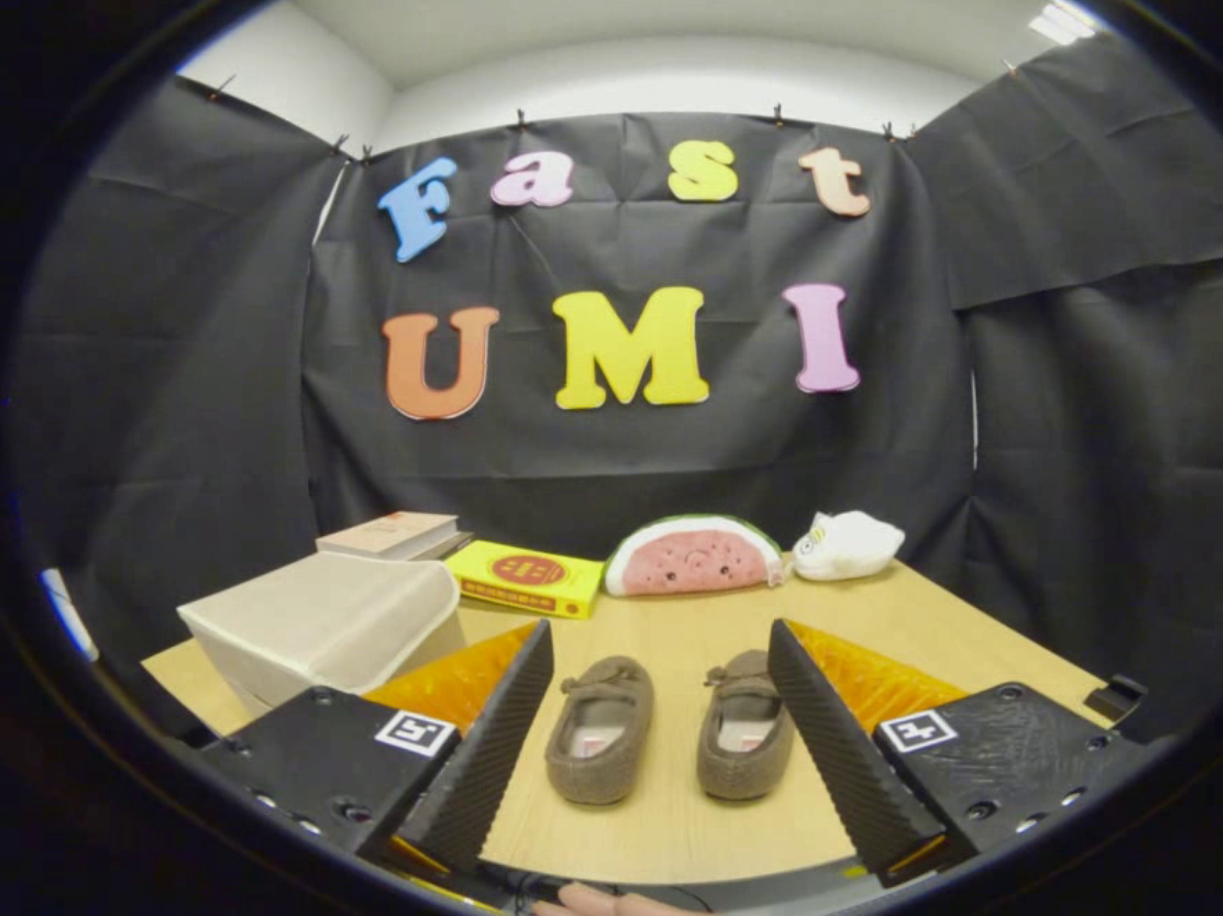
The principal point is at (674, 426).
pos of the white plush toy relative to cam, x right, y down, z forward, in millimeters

(292, 229, 685)

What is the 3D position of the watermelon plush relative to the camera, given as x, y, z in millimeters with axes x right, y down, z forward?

(13, 239, 697)

